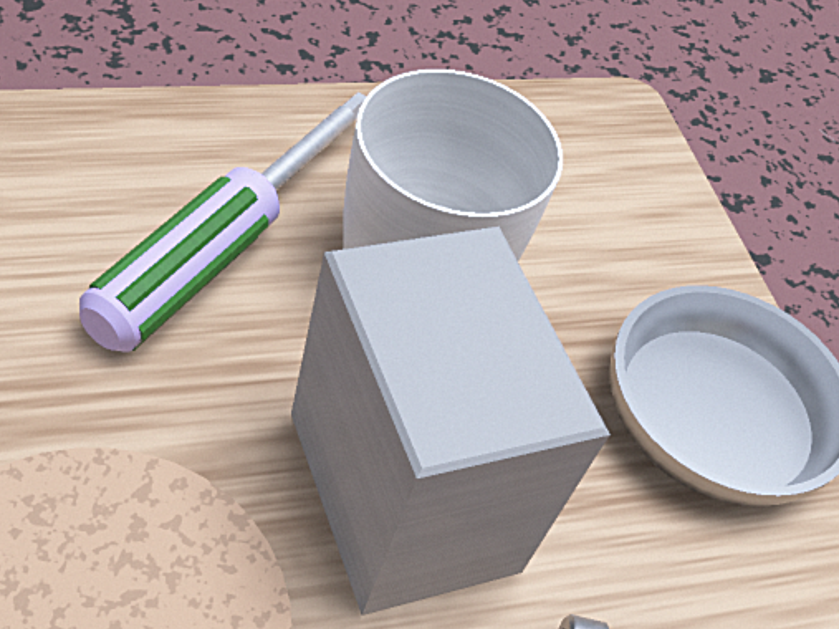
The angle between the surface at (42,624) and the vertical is 90 degrees.
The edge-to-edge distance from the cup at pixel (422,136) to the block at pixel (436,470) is 1.9 cm.
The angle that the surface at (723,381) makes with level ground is 0 degrees.
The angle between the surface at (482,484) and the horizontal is 90 degrees.
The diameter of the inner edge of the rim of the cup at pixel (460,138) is 5.7 cm.
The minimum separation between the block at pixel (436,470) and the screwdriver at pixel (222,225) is 4.2 cm.
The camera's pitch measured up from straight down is 40 degrees.
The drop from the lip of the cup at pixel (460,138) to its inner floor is 5.0 cm.
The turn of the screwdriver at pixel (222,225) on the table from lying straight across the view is 58 degrees.
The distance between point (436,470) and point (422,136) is 15.2 cm.
